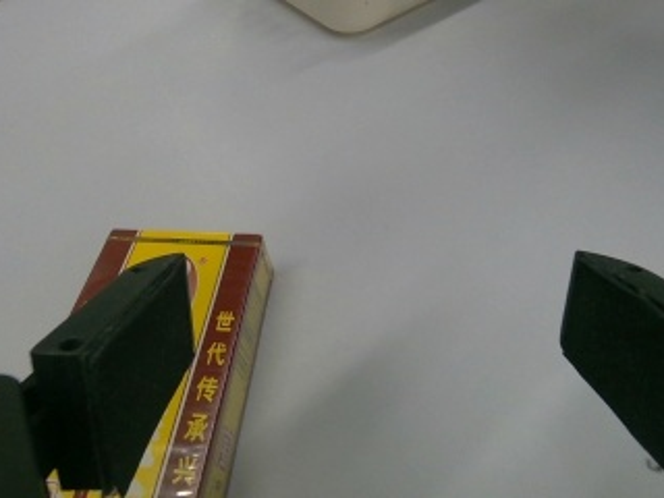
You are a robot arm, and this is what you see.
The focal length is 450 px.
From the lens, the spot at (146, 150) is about 9.0 inches away.
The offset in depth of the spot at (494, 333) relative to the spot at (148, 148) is -2.8 inches.
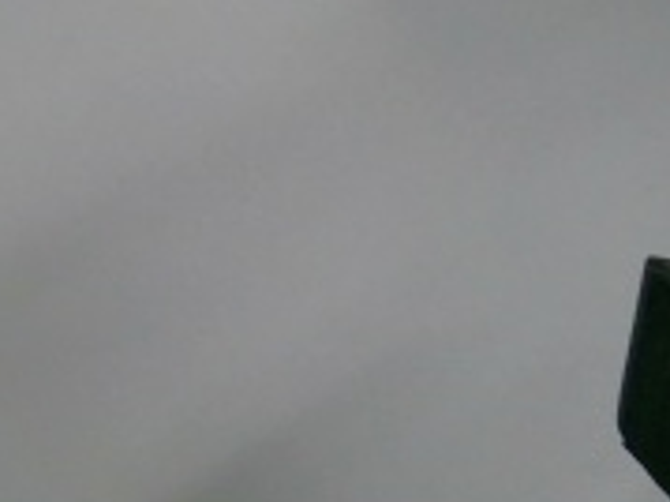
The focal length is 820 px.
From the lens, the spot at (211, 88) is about 8.1 inches away.
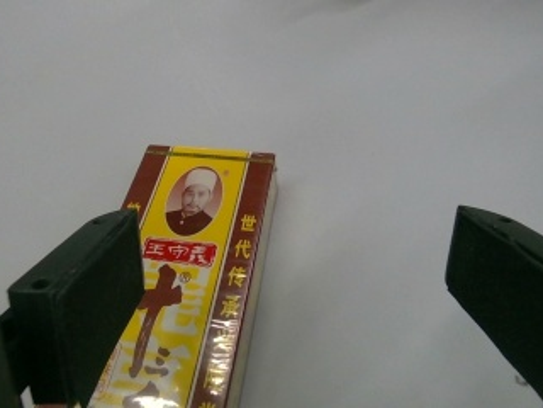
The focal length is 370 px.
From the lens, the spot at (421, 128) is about 7.5 inches away.
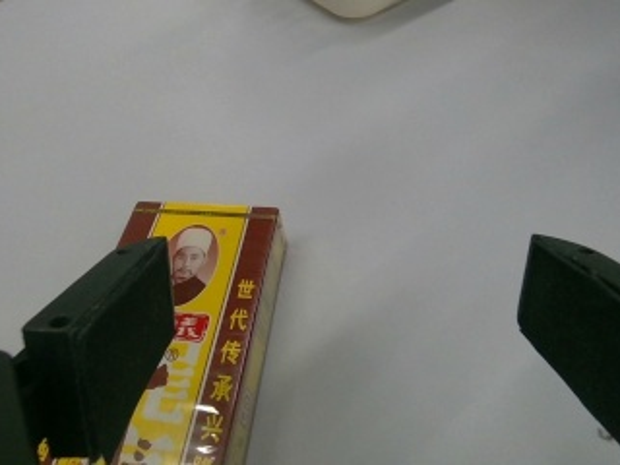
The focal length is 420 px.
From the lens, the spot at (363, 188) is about 7.5 inches away.
